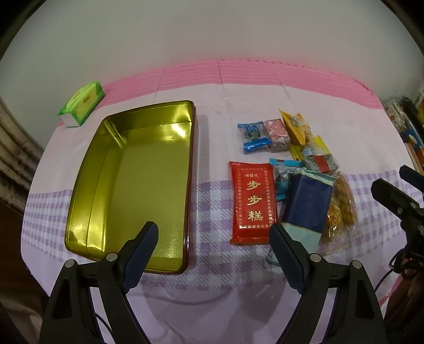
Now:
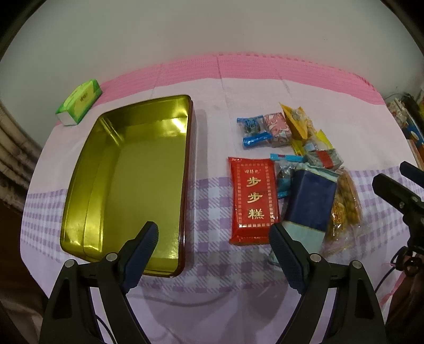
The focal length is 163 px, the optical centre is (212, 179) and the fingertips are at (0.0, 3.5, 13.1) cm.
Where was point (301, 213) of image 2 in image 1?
[298, 215]
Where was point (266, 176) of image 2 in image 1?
[266, 180]
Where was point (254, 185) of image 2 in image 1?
[254, 189]
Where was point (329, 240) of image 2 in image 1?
[325, 240]
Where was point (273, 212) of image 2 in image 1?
[272, 214]
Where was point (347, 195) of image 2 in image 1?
[343, 198]
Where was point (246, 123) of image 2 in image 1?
[246, 128]
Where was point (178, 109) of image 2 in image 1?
[181, 114]
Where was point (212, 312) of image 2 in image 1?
[213, 309]
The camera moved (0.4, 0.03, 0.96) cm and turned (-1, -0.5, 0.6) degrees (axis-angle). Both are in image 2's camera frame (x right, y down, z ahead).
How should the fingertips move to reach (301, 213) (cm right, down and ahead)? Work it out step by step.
Same point in image 1: (298, 215)
Lens distortion: too large to triangulate
Depth by eye: about 15.0 cm
Right of the camera: about 9.3 cm
Down from the camera: about 3.6 cm
From the fingertips = (right, down, depth) - fingertips = (9.3, 3.6, 15.0) - (0.0, 3.5, 13.1) = (9.3, 0.1, 1.9) cm
Between the fingers? no
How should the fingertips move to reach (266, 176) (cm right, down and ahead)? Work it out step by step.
Same point in image 1: (266, 180)
Lens distortion: small
Corrected for the turn = (266, 180) rotated by (1, 0.5, -0.6) degrees = (268, 177)
Shift in x = 268 - 266 = 2 px, too small to triangulate
Depth by eye: about 19.0 cm
Right of the camera: about 6.7 cm
Down from the camera: about -0.3 cm
From the fingertips = (right, down, depth) - fingertips = (6.7, -0.3, 19.0) - (0.0, 3.5, 13.1) = (6.7, -3.8, 5.9) cm
Between the fingers? no
